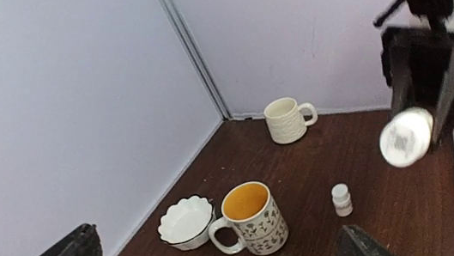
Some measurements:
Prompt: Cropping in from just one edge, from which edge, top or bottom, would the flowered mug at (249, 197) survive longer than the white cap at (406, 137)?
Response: top

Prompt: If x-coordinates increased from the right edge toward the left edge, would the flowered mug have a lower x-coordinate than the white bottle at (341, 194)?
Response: no

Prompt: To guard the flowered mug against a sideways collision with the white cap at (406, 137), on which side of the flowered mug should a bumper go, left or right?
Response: right

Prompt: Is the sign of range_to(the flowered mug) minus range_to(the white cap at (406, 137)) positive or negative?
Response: positive

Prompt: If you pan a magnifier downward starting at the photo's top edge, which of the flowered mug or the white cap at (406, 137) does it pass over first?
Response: the white cap

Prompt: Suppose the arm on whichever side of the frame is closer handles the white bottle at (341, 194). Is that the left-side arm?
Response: no

